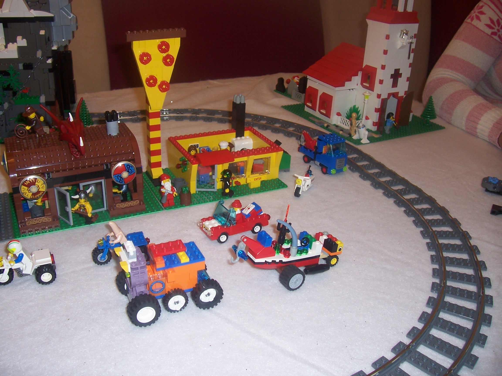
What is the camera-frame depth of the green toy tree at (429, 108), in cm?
102.1
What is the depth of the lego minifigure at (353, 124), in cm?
93.8
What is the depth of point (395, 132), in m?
1.105
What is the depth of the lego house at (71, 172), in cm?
64.1
